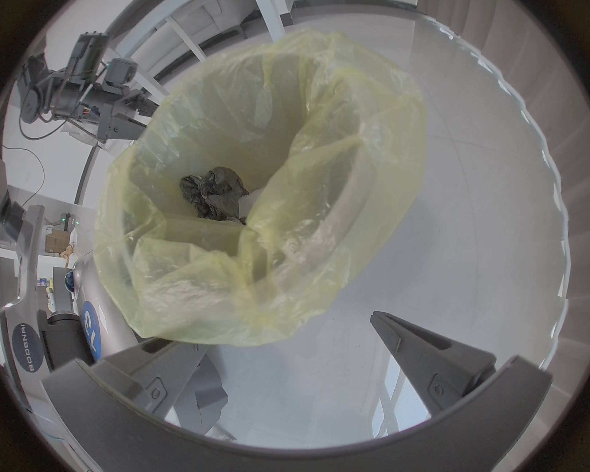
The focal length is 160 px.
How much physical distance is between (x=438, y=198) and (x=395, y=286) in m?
0.198

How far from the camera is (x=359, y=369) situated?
24.1 cm

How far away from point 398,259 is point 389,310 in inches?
3.71

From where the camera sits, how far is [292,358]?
0.275m

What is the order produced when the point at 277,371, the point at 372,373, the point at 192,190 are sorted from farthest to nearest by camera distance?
the point at 277,371, the point at 372,373, the point at 192,190

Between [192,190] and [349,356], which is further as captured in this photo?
[349,356]

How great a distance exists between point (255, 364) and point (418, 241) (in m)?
0.425

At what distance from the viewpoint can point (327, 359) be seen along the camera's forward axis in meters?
0.260

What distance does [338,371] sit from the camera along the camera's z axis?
250mm

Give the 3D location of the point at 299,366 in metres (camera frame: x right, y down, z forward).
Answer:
(0.010, 0.265, 0.269)

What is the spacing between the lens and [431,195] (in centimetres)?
25.2

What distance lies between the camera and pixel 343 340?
0.259 metres

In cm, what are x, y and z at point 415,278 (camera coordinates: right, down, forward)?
(22.2, 7.7, 24.3)

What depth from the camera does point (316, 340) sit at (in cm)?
27.1

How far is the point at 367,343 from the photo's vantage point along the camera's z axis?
24.7cm

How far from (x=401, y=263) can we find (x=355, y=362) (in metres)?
0.208

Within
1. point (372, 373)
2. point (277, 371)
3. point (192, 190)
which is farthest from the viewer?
point (277, 371)

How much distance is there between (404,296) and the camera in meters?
0.244

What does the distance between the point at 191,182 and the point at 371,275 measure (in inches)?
12.74

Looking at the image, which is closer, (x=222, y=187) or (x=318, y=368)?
(x=222, y=187)

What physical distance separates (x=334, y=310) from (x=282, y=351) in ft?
0.458

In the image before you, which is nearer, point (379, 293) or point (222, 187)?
point (222, 187)

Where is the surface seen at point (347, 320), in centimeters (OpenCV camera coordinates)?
(9.6, 15.3, 26.3)
